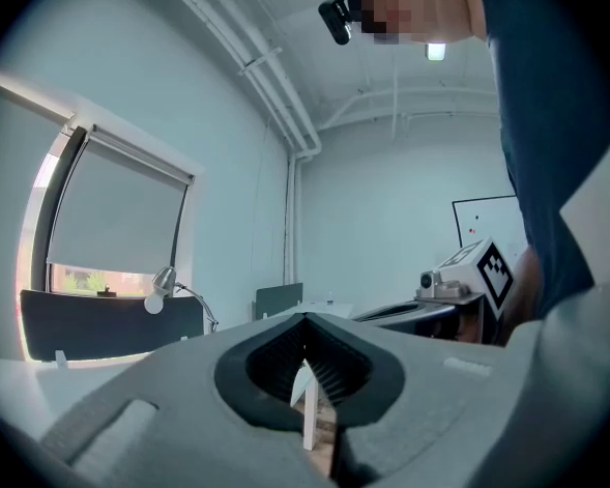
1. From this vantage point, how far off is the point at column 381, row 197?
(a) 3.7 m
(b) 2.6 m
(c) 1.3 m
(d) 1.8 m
(d)
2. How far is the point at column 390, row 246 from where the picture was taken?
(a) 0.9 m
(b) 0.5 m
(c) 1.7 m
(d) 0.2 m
(c)
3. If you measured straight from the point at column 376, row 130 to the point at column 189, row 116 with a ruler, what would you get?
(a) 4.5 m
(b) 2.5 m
(b)
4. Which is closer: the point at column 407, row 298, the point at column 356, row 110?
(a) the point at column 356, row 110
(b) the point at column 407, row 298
(b)
